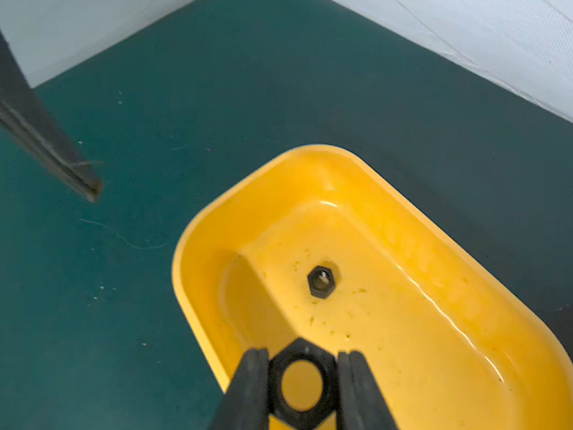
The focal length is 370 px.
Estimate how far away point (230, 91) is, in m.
0.481
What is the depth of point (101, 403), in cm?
27.3
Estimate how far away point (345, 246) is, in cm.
33.0
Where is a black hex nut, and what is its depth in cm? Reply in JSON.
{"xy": [303, 422], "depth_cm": 7.7}
